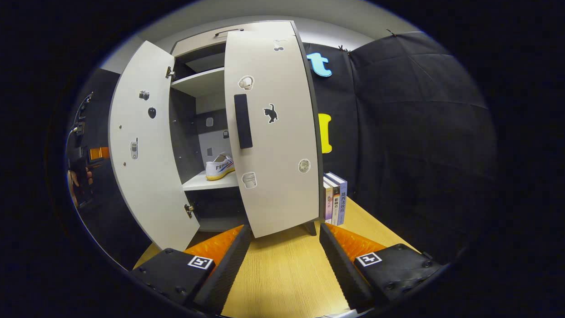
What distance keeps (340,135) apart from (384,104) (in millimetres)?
423

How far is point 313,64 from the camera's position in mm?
815

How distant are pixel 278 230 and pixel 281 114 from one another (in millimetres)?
430

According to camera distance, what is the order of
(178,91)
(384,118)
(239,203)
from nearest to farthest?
(178,91), (239,203), (384,118)

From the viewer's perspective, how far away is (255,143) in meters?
0.386

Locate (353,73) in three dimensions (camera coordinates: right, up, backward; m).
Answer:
(0.577, 0.789, -0.877)

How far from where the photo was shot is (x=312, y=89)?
0.414m

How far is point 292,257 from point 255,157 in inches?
16.94

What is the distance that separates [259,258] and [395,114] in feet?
3.620

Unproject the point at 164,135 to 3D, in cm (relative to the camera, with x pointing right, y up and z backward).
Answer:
(-38.8, 9.2, -35.4)

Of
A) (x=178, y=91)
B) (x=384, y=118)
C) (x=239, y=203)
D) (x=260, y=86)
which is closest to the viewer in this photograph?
(x=260, y=86)

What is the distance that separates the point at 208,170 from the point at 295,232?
47.1 cm

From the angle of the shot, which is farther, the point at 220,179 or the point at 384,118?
the point at 384,118

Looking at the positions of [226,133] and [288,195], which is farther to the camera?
[226,133]

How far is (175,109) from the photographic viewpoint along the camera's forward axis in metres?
0.427

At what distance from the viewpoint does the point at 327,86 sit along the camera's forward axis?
879 millimetres

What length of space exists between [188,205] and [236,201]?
0.905 ft

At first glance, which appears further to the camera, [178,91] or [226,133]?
[226,133]

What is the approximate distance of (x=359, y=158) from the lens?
1.048 metres

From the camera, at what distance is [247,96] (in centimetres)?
35.1

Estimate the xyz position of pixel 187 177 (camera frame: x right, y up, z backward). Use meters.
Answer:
(-0.382, -0.082, -0.491)

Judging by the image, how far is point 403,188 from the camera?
26.09 inches

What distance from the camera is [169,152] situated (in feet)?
1.247
